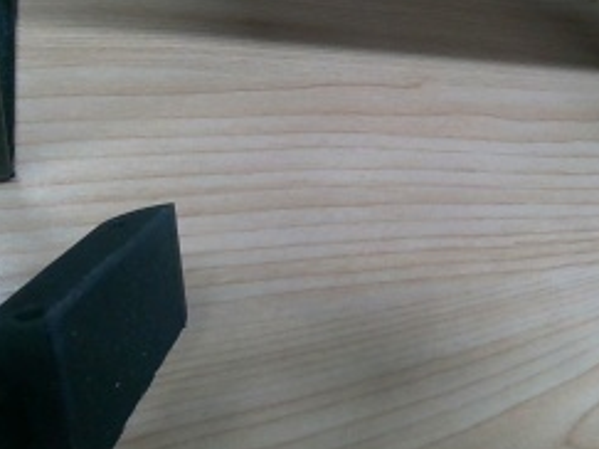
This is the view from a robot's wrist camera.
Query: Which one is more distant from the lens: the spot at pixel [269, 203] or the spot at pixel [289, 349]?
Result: The spot at pixel [269, 203], I'd say.
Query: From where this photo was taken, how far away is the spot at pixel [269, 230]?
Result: Somewhere near 148 millimeters.
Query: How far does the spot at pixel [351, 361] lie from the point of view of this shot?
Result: The spot at pixel [351, 361] sits about 132 millimeters away.
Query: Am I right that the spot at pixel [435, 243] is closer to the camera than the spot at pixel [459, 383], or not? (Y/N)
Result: N
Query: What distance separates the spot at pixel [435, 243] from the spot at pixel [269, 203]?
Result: I'd say 52 millimeters.
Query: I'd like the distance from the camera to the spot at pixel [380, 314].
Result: 142 millimeters, roughly.
